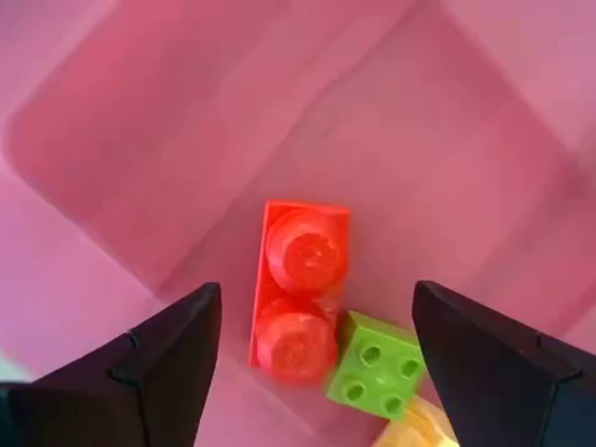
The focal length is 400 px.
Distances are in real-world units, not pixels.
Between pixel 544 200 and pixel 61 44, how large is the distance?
0.687ft

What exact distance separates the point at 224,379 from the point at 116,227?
0.079 meters

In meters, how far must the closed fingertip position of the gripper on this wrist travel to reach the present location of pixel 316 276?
0.021

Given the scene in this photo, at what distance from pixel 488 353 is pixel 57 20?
0.177 meters

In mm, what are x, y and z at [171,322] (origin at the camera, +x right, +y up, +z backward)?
(-25, -20, -79)

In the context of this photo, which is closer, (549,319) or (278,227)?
(278,227)

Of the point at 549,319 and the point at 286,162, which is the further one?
the point at 549,319

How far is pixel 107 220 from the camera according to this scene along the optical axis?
0.160m

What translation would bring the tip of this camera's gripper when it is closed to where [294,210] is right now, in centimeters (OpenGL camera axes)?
(-0.7, 2.5, -3.1)

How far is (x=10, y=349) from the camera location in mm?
161

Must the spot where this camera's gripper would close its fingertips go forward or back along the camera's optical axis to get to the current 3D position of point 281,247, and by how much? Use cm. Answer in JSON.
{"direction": "forward", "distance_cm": 2.3}

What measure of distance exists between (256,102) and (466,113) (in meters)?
0.089

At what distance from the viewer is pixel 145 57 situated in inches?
6.09

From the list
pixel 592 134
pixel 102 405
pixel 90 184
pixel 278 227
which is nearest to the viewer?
pixel 102 405

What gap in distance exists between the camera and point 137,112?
6.17 inches

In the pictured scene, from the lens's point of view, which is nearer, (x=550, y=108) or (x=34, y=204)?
(x=34, y=204)

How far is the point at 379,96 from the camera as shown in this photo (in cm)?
16.8

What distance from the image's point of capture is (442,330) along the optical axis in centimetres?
9.0

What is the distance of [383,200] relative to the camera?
17.3 centimetres

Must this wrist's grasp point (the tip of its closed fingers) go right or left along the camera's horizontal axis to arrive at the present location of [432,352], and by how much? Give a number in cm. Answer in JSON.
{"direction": "right", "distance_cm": 2.6}

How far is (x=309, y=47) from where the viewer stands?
0.162 meters

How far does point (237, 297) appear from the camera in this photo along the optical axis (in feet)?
0.557

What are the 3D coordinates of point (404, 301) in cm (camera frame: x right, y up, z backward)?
(4.7, -3.4, -17.9)

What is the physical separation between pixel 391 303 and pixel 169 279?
9.6 cm

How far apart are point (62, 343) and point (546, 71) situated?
23.6cm

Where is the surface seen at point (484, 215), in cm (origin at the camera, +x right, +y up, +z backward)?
(8.2, 0.3, -17.9)

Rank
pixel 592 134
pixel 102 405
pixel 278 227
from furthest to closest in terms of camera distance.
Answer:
pixel 592 134
pixel 278 227
pixel 102 405
